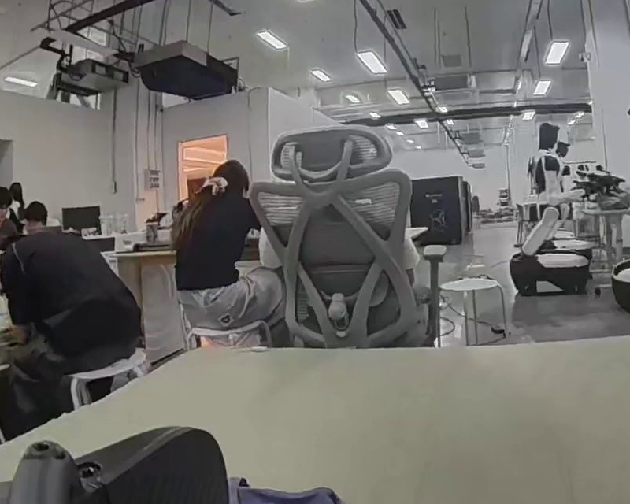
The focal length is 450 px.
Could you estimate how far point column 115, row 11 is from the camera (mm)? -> 5089 mm
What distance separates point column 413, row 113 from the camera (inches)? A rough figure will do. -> 307 in
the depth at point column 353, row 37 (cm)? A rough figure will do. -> 742 cm
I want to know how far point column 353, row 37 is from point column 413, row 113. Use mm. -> 1771 mm
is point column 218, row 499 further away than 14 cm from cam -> no
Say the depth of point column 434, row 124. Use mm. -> 7688 mm
